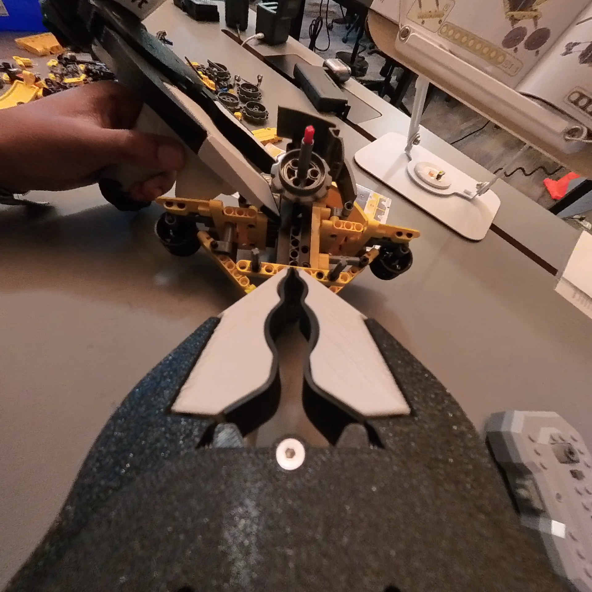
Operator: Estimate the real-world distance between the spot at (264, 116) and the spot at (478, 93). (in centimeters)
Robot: 26.8 cm.
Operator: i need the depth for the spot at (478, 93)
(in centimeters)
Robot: 24.5 cm.
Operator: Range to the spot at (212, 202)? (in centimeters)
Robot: 16.9 cm.
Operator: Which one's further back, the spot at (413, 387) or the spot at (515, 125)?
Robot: The spot at (515, 125).
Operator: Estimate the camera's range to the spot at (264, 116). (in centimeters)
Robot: 37.0 cm.
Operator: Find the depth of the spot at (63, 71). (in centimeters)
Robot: 31.2 cm.
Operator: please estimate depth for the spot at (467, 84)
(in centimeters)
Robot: 24.5 cm.
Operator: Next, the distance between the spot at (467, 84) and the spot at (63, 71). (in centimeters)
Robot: 47.1 cm.
